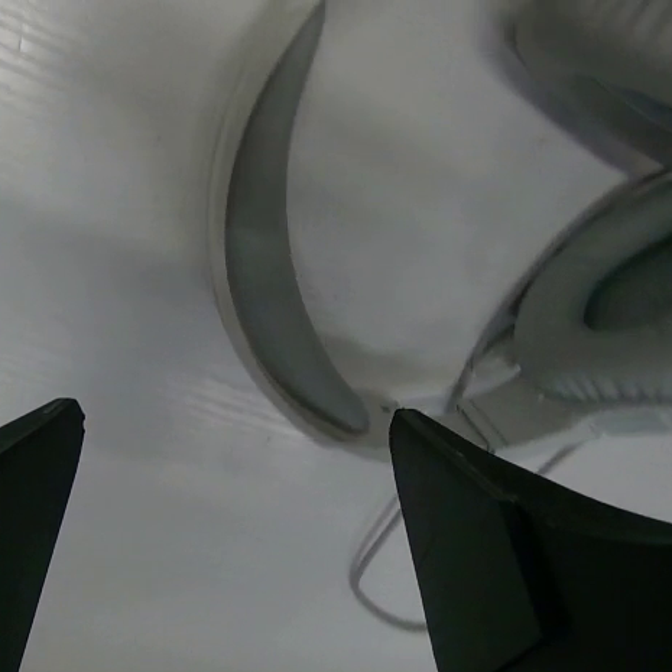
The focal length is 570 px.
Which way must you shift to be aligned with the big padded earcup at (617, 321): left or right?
right
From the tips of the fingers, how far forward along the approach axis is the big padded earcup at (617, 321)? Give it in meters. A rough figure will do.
0.07 meters
